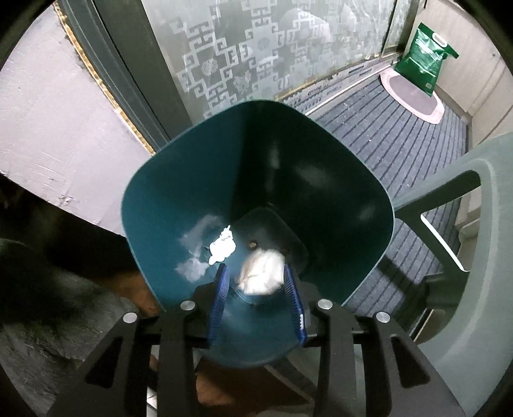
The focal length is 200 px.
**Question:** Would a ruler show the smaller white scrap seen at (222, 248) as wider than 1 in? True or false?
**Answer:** true

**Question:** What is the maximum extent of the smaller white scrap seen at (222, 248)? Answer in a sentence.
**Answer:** From one end to the other, the smaller white scrap seen at (222, 248) is roughly 8.0 cm.

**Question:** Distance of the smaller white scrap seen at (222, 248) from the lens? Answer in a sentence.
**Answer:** Along the camera's viewing axis, the smaller white scrap seen at (222, 248) is 41.9 cm out.

